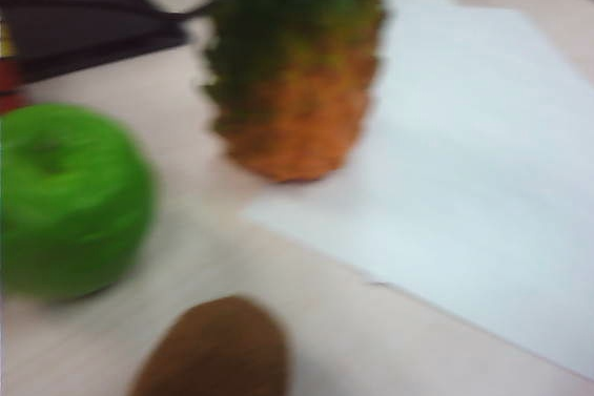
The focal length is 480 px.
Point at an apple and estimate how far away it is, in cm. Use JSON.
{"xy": [78, 183], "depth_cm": 18.1}
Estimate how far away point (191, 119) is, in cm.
31.5
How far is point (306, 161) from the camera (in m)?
0.265
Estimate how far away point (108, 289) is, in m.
0.225
